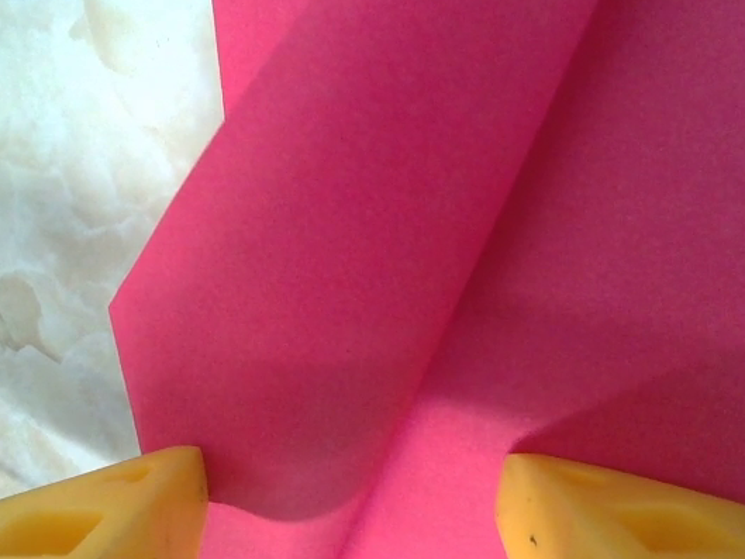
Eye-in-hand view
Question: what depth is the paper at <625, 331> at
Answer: 7.2 cm

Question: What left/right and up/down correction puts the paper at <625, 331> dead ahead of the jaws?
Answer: Right by 3.4 cm; up by 3.3 cm

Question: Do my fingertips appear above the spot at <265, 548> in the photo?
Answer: Yes

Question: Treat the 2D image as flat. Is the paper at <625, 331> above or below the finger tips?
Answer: Above

